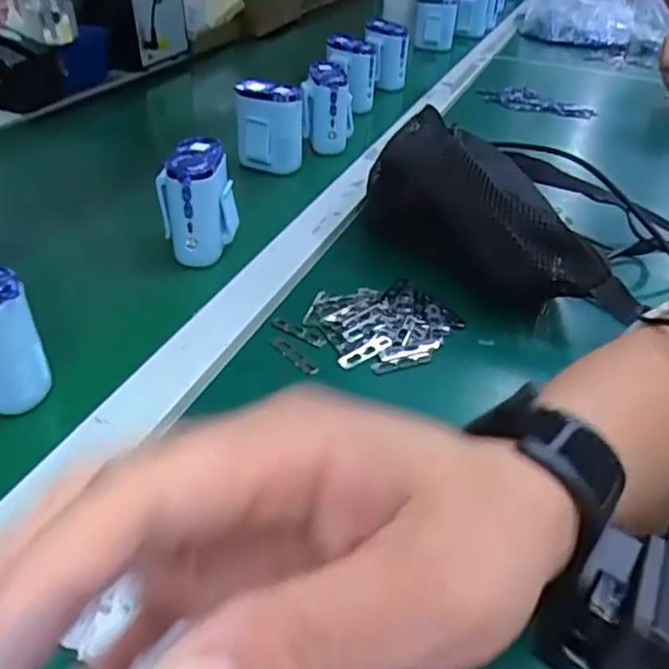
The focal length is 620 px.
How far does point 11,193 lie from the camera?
723 mm

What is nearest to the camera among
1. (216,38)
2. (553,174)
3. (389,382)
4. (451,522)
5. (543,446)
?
(451,522)

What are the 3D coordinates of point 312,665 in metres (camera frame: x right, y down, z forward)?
(-0.004, 0.056, 0.105)

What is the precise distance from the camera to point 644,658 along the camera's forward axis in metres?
0.157

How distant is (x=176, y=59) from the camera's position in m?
0.990

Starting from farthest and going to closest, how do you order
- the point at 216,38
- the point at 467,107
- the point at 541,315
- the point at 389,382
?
the point at 216,38 → the point at 467,107 → the point at 541,315 → the point at 389,382

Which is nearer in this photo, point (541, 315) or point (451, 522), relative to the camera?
point (451, 522)

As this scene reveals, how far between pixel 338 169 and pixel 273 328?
349mm

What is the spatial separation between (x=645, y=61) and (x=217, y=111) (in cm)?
75.1

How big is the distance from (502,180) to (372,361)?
25.6cm

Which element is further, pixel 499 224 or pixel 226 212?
pixel 226 212

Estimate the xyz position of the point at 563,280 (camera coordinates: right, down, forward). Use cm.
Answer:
(15.9, -3.7, 42.8)

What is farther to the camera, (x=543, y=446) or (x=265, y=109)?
(x=265, y=109)

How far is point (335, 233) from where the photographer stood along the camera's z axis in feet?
1.838

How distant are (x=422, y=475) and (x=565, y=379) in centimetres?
16.4

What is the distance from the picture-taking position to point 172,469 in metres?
0.117

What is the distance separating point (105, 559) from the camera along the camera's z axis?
10.9cm

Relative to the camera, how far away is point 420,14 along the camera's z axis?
1096 millimetres

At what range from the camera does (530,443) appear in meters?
0.175

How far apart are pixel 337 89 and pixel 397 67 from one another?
27.3cm

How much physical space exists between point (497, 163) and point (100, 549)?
0.519 meters

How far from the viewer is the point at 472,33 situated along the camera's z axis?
1.203 meters

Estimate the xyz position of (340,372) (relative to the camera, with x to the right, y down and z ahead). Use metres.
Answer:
(0.004, 0.025, 0.405)
